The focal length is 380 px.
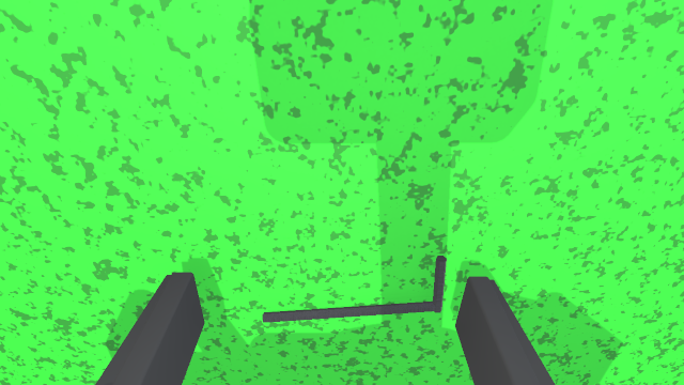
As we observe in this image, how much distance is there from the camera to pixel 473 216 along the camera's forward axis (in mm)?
102

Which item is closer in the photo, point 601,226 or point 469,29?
point 469,29

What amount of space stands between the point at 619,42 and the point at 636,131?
2.3 centimetres

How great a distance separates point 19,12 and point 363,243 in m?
0.09

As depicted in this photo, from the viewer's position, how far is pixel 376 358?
0.429 feet

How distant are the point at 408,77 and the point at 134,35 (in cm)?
5.7

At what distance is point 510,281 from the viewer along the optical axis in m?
0.11

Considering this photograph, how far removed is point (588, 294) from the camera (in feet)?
0.39

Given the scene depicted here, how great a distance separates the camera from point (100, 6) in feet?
0.24

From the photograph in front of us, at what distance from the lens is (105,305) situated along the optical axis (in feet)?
0.38

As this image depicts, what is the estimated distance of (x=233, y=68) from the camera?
0.265 ft

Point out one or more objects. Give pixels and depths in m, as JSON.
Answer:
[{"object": "hex key", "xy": [373, 308], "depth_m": 0.116}]

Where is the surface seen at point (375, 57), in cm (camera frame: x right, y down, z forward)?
(0.7, -2.9, 8.0)

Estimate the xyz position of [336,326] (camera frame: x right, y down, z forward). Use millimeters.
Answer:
(-2, 43, 122)

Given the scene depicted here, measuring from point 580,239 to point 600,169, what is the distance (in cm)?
2.2

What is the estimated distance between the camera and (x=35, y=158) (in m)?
0.09

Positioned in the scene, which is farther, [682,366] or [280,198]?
[682,366]

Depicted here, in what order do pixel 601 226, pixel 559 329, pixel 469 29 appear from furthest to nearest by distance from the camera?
1. pixel 559 329
2. pixel 601 226
3. pixel 469 29
